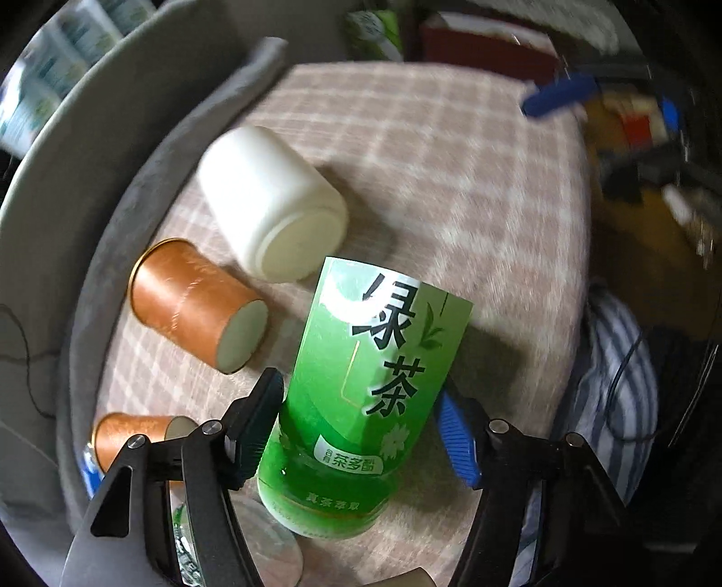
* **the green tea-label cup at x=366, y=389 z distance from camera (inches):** 3.2
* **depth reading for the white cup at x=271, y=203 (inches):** 5.0
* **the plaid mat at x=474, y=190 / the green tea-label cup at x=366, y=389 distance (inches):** 6.4
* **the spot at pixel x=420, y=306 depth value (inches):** 3.2
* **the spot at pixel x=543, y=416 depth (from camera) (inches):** 5.0
